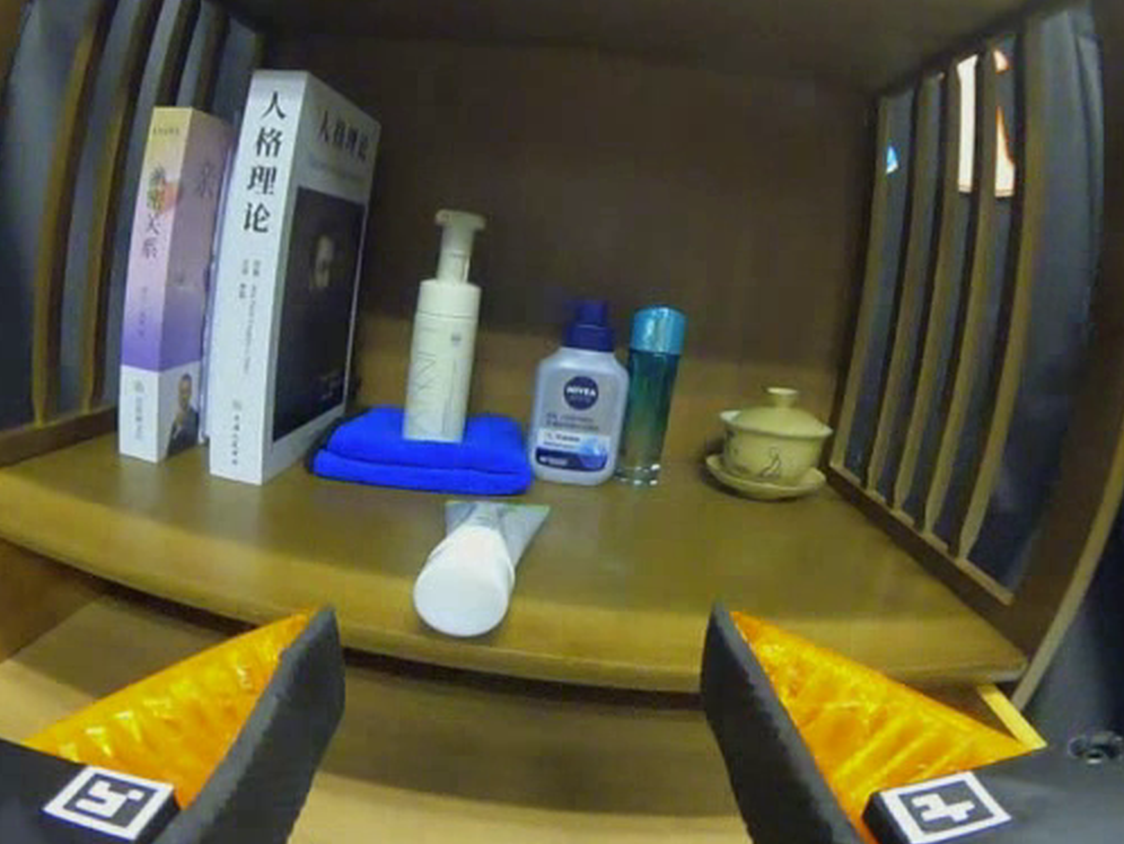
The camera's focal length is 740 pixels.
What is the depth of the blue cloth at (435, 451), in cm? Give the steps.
Physical size ≈ 12.6 cm
Edges: (322, 444), (527, 458)
Apparent size = √((527 - 322)² + (458 - 444)²) = 205 px
Depth = focal length · physical size / apparent size = 740 · 12.6 / 205 = 45.5 cm
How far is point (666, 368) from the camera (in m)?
0.49
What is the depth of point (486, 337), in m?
0.59
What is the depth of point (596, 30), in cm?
51.3
